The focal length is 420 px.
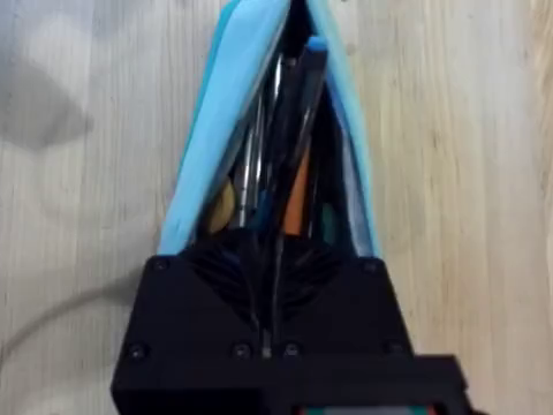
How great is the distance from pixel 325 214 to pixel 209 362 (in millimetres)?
119

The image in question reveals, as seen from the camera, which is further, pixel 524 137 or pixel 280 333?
pixel 524 137

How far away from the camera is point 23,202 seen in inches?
9.98

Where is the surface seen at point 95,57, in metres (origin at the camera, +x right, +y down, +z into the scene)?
(-0.119, -0.098, 0.270)

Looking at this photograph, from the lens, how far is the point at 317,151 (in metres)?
0.226

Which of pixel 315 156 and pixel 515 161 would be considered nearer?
pixel 315 156

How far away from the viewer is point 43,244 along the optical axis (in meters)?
0.253

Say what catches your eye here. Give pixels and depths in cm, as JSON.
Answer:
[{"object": "dark pen", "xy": [292, 127], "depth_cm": 15.3}]

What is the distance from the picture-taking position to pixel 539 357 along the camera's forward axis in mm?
298

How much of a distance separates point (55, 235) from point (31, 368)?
7.9 centimetres

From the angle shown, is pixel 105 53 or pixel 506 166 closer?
pixel 105 53

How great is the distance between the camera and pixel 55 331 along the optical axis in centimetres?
24.9

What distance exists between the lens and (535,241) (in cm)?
30.6

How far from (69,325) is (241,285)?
154mm

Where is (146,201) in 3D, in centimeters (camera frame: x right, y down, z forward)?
(-8.3, -0.4, 26.6)

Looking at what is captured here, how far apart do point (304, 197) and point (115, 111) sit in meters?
0.140

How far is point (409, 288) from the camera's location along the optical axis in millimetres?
287

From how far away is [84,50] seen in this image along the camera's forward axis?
10.59 inches
